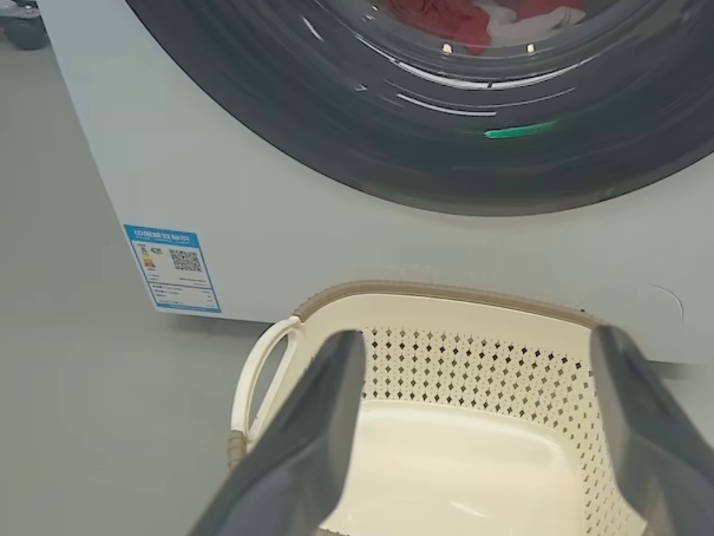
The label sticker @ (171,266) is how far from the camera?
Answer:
56.2 cm.
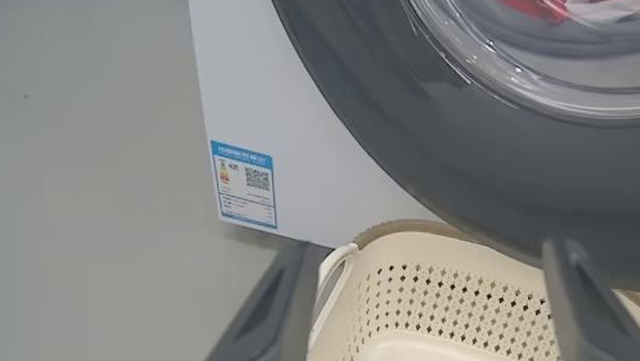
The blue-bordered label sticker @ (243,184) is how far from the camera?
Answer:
60.2 cm.
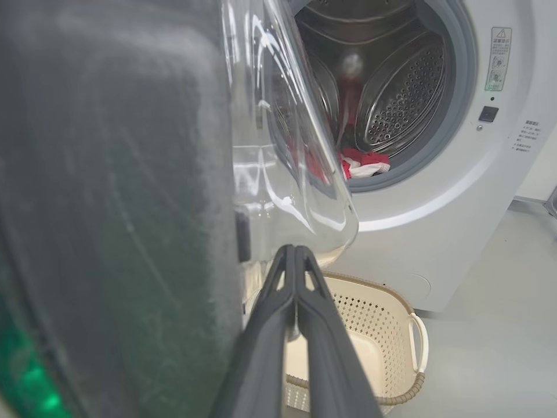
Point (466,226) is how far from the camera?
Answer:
47.0 cm.
